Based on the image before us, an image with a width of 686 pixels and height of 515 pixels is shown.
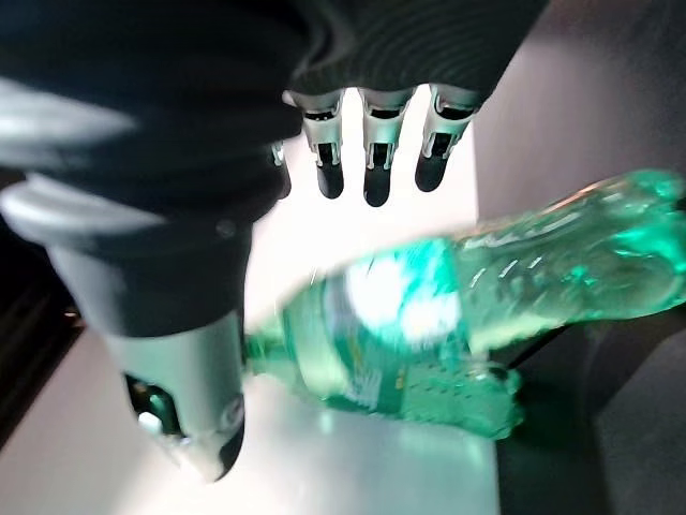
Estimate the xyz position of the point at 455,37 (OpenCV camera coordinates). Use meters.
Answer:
(0.026, -0.047, 0.068)

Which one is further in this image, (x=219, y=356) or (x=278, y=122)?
(x=219, y=356)

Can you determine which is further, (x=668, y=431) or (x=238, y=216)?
(x=668, y=431)

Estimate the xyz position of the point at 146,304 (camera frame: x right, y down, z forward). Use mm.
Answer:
(-37, 6, 70)

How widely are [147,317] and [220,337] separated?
1.7 cm

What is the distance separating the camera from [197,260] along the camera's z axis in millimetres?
67

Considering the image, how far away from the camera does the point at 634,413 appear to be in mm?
143

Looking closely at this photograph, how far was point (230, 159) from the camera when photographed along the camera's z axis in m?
0.06

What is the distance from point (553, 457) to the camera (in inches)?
6.94

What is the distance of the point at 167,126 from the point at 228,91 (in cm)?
1.1

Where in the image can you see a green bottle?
[450, 321]

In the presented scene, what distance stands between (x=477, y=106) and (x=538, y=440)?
0.18 m

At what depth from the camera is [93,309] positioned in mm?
69

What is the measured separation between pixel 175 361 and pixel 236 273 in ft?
0.09

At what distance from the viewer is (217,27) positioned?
0.147ft

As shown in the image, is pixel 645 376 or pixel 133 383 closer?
pixel 133 383

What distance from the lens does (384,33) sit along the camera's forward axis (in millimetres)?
66

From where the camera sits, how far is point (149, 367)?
81 millimetres
